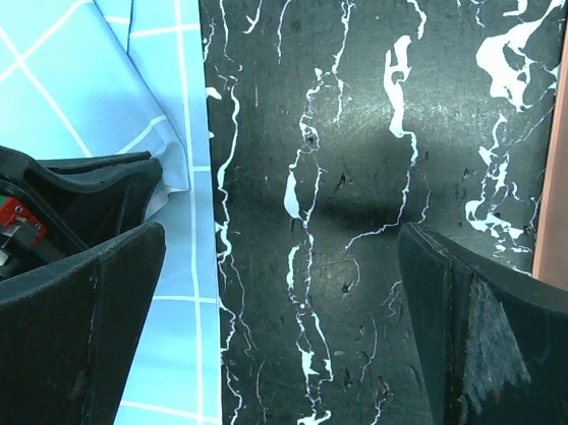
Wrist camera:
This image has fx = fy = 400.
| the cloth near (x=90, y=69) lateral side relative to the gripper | Left. |
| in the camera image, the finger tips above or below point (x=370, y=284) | Above. |
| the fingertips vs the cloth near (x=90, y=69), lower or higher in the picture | Lower. |
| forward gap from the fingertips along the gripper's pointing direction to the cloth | 127 millimeters. |
